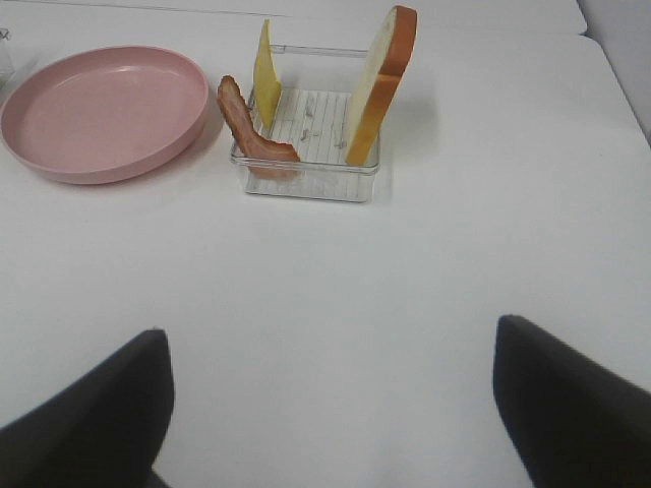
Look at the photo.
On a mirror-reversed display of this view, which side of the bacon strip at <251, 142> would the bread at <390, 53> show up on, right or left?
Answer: Left.
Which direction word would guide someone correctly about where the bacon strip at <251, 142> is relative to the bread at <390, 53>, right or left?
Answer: Left.
